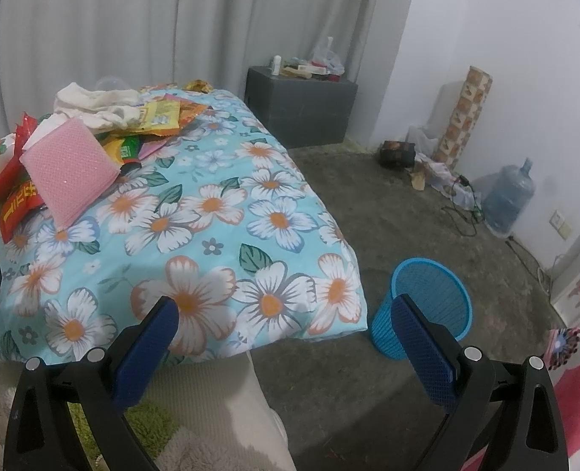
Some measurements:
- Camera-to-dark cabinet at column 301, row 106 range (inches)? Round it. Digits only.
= 48
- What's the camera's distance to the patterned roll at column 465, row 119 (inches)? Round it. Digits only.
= 48
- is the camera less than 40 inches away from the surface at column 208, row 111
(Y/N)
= Y
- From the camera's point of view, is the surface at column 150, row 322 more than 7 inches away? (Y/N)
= N
